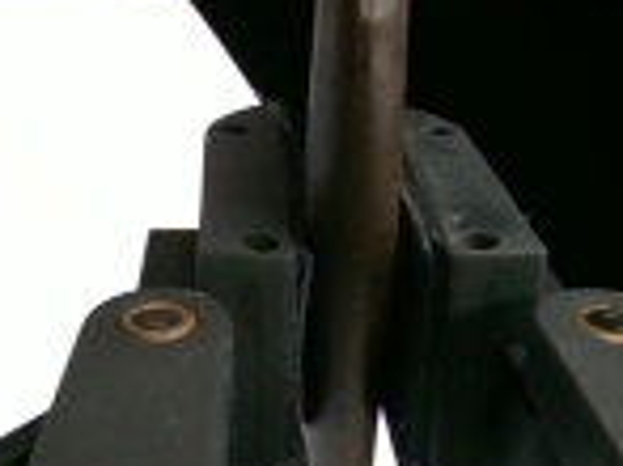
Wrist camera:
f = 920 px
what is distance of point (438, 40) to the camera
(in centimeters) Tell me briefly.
It's about 125.1 cm away.
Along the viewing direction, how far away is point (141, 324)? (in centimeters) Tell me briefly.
The camera is 7.7 cm from point (141, 324).
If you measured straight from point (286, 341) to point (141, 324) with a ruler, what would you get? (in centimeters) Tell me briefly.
Estimated: 1.5 cm.
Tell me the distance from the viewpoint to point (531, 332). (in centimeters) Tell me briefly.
7.9 cm, roughly.
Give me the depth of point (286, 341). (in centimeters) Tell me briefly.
Estimated at 8.6 cm.
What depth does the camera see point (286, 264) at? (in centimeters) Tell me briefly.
The camera is 8.5 cm from point (286, 264).
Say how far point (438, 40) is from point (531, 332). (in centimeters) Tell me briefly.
They're about 121.3 cm apart.
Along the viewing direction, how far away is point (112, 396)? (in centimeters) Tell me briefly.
Somewhere near 6.7 cm.
